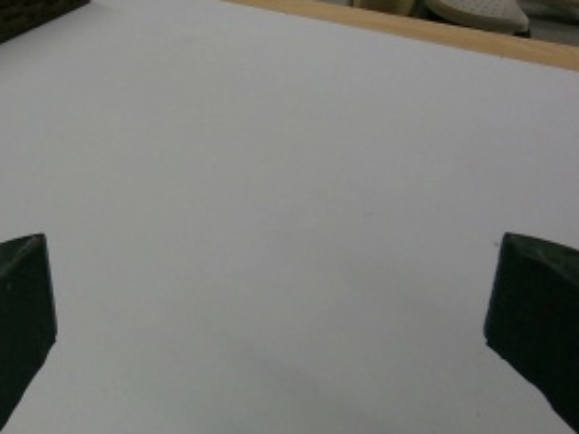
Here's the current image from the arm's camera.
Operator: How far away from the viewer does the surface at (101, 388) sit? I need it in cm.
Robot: 18.0
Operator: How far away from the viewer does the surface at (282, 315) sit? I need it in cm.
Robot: 20.9
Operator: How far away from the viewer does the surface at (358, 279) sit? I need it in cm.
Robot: 22.5
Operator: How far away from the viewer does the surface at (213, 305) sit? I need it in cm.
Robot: 21.2
